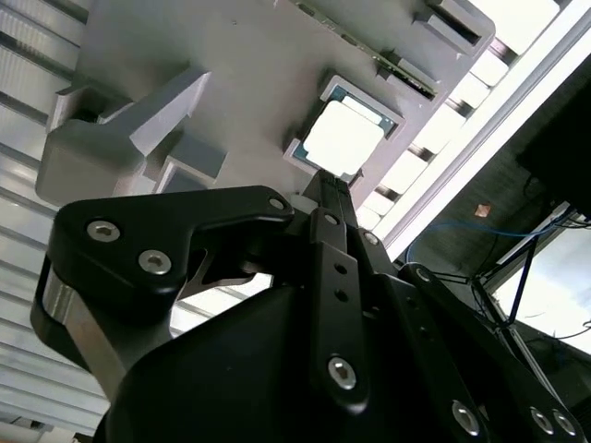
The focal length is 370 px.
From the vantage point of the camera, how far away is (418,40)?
0.22 metres

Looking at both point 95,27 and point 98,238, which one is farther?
point 95,27

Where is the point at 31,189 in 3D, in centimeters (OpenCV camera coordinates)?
(-20.9, -2.4, 28.8)

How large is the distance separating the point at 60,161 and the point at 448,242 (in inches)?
54.80

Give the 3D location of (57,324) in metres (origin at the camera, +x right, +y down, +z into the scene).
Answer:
(-0.053, 0.024, 0.081)

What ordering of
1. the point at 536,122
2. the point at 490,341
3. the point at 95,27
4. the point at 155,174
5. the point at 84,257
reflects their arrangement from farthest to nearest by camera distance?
the point at 536,122, the point at 155,174, the point at 95,27, the point at 490,341, the point at 84,257

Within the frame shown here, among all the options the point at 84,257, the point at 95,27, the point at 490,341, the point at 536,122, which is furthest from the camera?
the point at 536,122

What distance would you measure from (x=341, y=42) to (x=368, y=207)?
0.12 metres

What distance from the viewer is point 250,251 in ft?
0.36

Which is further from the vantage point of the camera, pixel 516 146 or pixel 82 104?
pixel 516 146

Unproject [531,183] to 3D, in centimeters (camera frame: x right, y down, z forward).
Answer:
(78.2, -12.0, 119.5)

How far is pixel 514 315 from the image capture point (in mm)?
1070

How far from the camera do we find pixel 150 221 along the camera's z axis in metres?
0.08

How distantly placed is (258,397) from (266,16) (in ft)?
0.71

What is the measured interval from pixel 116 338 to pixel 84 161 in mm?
72

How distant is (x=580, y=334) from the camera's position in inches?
54.90

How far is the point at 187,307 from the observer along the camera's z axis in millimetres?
358

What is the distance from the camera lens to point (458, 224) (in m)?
1.30

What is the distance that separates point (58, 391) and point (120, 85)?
0.39 metres

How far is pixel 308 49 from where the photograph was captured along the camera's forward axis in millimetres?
226

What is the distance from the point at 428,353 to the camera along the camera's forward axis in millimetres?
78

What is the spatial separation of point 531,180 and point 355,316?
1355 mm
